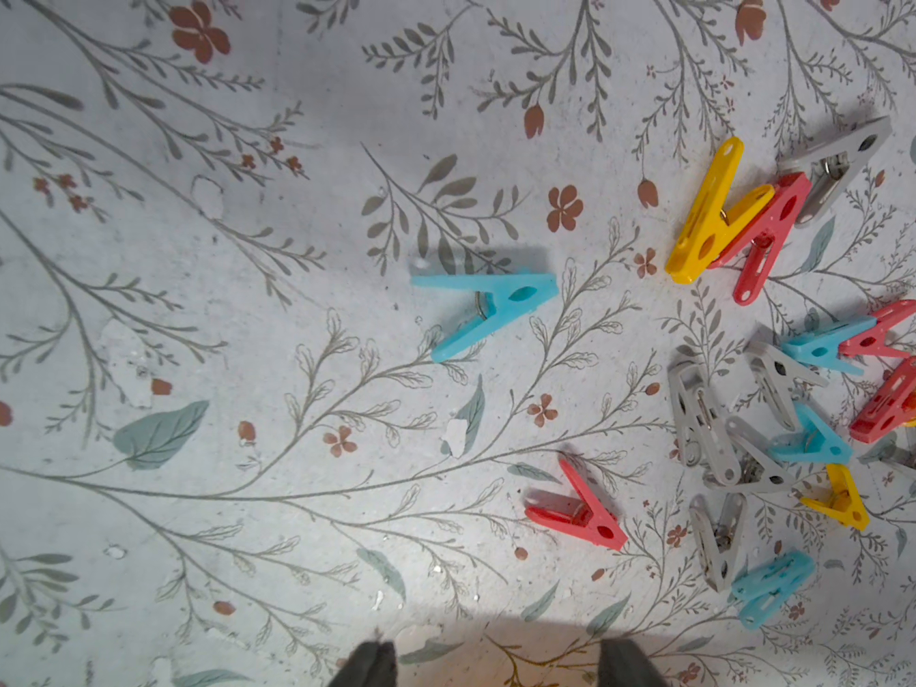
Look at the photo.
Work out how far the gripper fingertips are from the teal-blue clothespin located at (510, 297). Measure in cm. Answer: 12.0 centimetres
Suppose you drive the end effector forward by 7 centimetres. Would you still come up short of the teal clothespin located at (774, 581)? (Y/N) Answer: Y
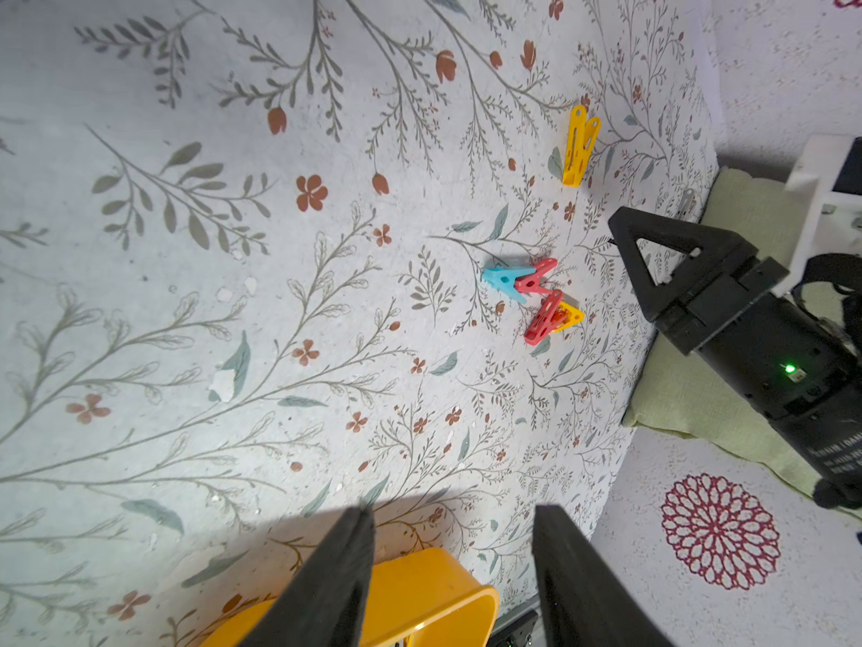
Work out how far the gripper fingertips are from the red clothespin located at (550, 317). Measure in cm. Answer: 26.1 centimetres
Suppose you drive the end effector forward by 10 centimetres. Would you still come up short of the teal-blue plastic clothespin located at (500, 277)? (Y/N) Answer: Y
